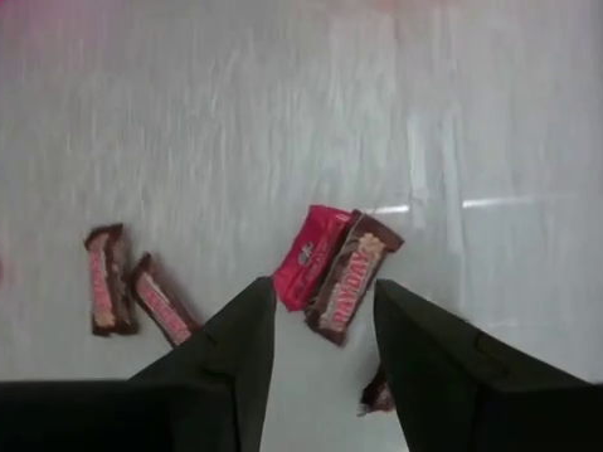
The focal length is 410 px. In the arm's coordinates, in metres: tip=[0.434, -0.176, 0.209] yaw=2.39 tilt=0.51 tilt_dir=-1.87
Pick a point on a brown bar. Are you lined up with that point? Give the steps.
Brown bar: pixel (338, 271)
Where the gripper would land: (366, 276)
Gap right in the image ~ -0.019 m
Gap up in the image ~ 0.004 m
Image right, in the arm's axes = (cos(yaw), sin(yaw)) = (cos(2.39), sin(2.39)) = (-0.731, 0.683)
Image up, in the arm's axes = (-sin(yaw), cos(yaw)) = (-0.683, -0.731)
Move = gap right * image right + gap up * image up = -0.019 * (-0.731, 0.683) + 0.004 * (-0.683, -0.731) = (0.011, -0.016) m
Goal = tip + move = (0.434, -0.176) + (0.011, -0.016) = (0.445, -0.192) m
Length of the move = sqrt(0.011**2 + (-0.016)**2) = 0.019 m
Lined up (within 0.02 m)? 0.019 < 0.02, so yes
